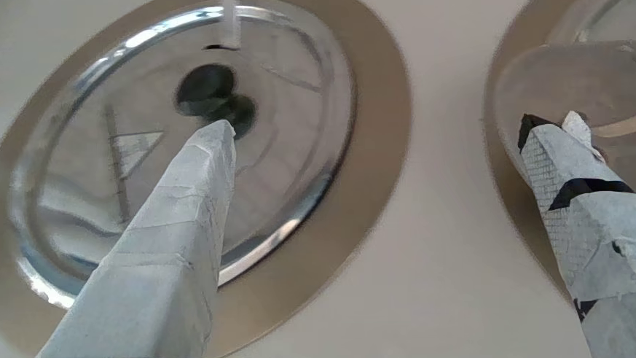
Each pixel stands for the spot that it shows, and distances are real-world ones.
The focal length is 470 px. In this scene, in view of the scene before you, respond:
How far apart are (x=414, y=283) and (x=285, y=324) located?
0.225 ft

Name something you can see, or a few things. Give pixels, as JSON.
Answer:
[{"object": "countertop well", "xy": [501, 170]}, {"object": "twin lid", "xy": [181, 137]}]

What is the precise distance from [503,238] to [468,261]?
0.021 meters

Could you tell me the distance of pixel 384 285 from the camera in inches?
9.42

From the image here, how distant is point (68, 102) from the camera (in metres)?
0.390

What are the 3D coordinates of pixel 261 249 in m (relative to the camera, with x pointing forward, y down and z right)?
(0.267, 0.039, -0.031)

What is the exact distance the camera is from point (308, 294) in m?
0.247

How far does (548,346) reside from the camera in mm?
203

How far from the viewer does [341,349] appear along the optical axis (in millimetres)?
230

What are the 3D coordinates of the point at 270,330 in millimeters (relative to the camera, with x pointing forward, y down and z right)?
(244, 77, -24)

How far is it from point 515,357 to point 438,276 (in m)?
0.049

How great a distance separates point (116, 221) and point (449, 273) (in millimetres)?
213

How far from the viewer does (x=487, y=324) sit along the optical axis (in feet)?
0.706

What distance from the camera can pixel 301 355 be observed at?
23.5cm

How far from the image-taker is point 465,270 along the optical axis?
230 millimetres
